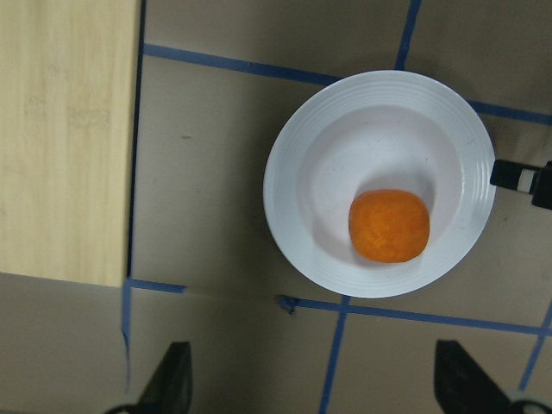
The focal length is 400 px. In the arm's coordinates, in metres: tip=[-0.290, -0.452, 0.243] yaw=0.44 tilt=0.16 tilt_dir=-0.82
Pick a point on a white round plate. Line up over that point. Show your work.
White round plate: pixel (382, 128)
Where the gripper would land: (280, 207)
Error right in the image: about 0.099 m
Error up in the image: about 0.070 m
Image right, in the arm's axes = (cos(yaw), sin(yaw)) = (cos(0.44), sin(0.44)) = (0.905, 0.426)
Image up, in the arm's axes = (-sin(yaw), cos(yaw)) = (-0.426, 0.905)
Move = error right * image right + error up * image up = 0.099 * (0.905, 0.426) + 0.070 * (-0.426, 0.905) = (0.060, 0.106) m
New position = tip + move = (-0.290, -0.452) + (0.060, 0.106) = (-0.230, -0.346) m
Length of the move = sqrt(0.060^2 + 0.106^2) = 0.122 m
Lined up before the move (within 0.02 m)? 0.122 >= 0.02, so no
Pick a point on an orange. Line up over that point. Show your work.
Orange: pixel (388, 219)
Where the gripper would land: (280, 207)
Error right in the image: about 0.097 m
Error up in the image: about -0.008 m
Image right, in the arm's axes = (cos(yaw), sin(yaw)) = (cos(0.44), sin(0.44)) = (0.905, 0.426)
Image up, in the arm's axes = (-sin(yaw), cos(yaw)) = (-0.426, 0.905)
Move = error right * image right + error up * image up = 0.097 * (0.905, 0.426) + (-0.008) * (-0.426, 0.905) = (0.091, 0.034) m
New position = tip + move = (-0.290, -0.452) + (0.091, 0.034) = (-0.199, -0.418) m
Length of the move = sqrt(0.091^2 + 0.034^2) = 0.097 m
Lined up before the move (within 0.02 m)? 0.097 >= 0.02, so no
